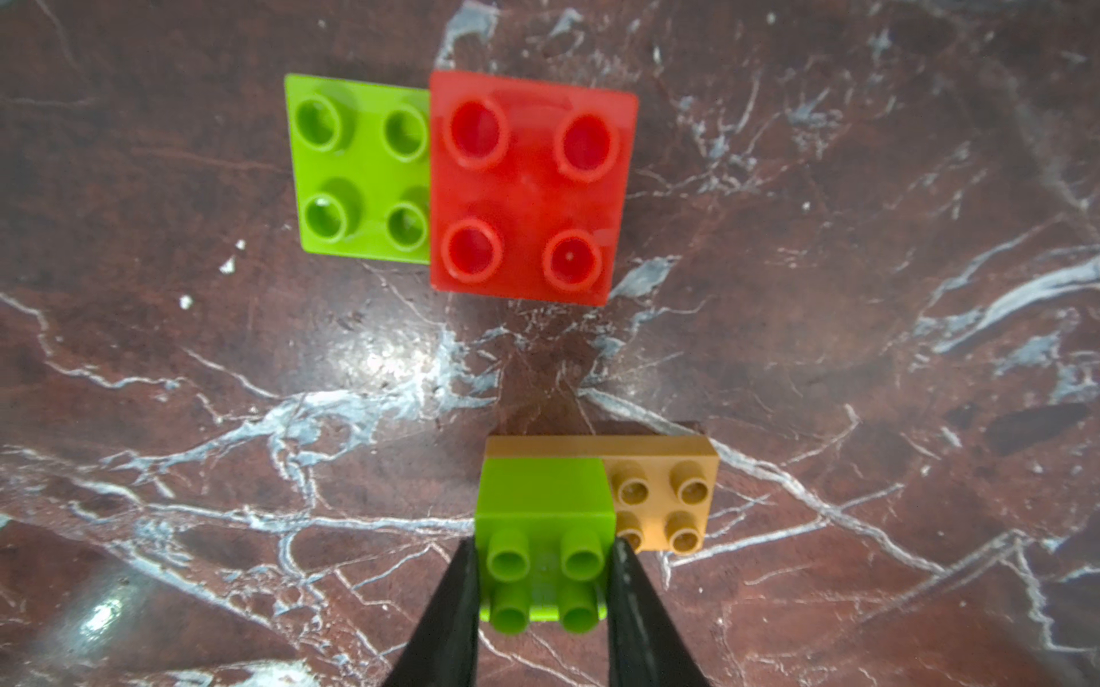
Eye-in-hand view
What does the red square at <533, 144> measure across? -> approx. 1.2 inches
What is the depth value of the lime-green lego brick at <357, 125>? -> approx. 2.9 inches
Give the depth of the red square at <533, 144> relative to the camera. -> approx. 2.3 inches
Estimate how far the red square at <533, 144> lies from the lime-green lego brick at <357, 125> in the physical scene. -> approx. 1.5 inches
